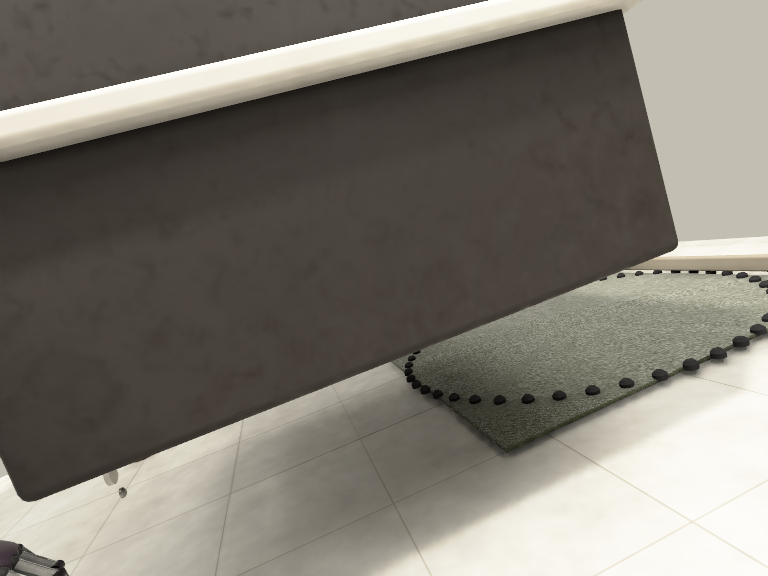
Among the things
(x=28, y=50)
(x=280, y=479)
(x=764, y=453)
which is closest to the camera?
(x=28, y=50)

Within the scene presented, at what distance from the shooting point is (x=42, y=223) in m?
0.574

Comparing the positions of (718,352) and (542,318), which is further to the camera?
(542,318)

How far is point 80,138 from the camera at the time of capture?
567mm

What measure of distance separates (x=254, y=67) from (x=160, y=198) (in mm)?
205

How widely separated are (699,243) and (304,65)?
2.561 metres

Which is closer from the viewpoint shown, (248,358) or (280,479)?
(248,358)

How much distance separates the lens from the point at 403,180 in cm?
67.9

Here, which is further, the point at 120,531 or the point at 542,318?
the point at 542,318

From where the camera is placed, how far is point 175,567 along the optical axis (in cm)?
106.5

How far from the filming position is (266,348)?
644 millimetres

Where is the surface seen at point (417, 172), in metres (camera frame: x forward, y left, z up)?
(0.684, -0.049, 0.169)

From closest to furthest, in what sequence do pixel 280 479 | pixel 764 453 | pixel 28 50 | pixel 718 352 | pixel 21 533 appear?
pixel 28 50
pixel 764 453
pixel 718 352
pixel 280 479
pixel 21 533

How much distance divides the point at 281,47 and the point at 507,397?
1074 mm

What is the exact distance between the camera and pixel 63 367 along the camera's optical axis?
0.586m

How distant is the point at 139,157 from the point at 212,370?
11.46 inches

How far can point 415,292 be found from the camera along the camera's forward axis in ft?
2.269

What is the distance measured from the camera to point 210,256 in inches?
24.46

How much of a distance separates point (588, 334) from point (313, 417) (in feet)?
3.389

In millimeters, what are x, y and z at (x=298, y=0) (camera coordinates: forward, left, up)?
(633, 116, 390)

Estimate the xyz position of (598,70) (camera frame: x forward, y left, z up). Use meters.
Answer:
(0.748, -0.344, 0.348)

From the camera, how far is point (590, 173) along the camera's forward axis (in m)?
0.753

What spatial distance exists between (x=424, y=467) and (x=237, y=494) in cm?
56.4
